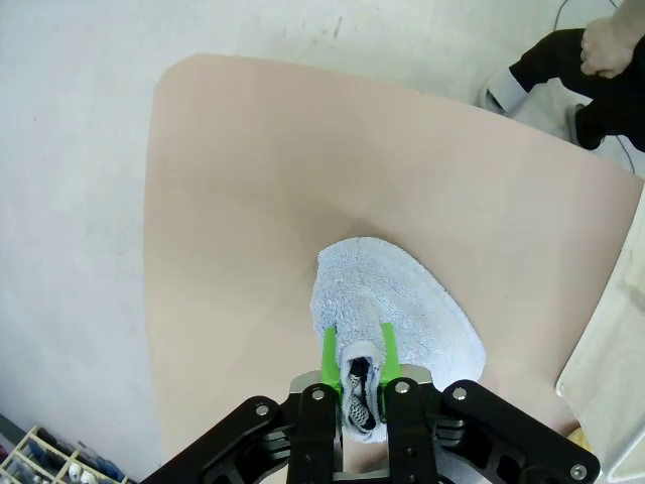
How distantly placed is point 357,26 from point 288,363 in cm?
103.8

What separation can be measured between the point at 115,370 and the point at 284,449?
1974mm

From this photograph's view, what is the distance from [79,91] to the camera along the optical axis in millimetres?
1140

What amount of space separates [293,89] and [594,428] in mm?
400

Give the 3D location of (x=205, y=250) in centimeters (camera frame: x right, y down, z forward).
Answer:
(-10.5, 0.4, 32.0)

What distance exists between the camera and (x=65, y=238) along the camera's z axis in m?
1.382

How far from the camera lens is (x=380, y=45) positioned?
1011 millimetres

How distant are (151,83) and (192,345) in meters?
1.116

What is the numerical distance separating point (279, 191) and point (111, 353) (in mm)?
1767

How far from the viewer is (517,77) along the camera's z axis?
3.095ft

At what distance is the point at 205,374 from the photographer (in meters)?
0.375

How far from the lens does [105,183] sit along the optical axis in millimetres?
1263

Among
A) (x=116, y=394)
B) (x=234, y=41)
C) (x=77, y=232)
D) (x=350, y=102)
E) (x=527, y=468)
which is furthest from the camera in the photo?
(x=116, y=394)

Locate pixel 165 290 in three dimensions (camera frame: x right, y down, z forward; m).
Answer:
(-0.155, 0.045, 0.341)

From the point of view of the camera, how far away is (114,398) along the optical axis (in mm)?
1742

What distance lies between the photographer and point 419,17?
96.0 centimetres

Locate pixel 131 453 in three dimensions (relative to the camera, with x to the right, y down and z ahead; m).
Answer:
(-1.277, 1.395, 1.944)

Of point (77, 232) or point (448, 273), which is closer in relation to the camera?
point (448, 273)

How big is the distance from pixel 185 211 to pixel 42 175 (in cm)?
152.5

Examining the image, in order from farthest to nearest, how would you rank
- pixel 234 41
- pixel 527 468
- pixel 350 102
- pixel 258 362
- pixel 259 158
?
pixel 234 41 > pixel 258 362 > pixel 259 158 > pixel 350 102 > pixel 527 468

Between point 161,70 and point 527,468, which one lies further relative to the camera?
point 161,70

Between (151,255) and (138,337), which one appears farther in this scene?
(138,337)

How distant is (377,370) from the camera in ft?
0.394
